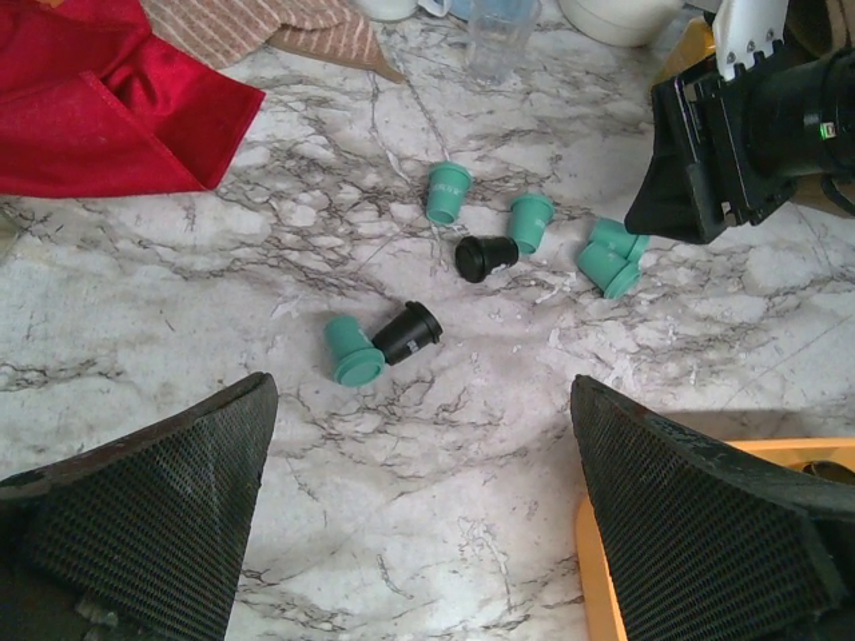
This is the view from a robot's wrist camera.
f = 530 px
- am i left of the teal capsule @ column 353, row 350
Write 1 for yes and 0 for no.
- 0
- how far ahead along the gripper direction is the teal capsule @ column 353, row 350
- Along the gripper's pointing direction, the teal capsule @ column 353, row 350 lies ahead of the fingertips by 120 mm.
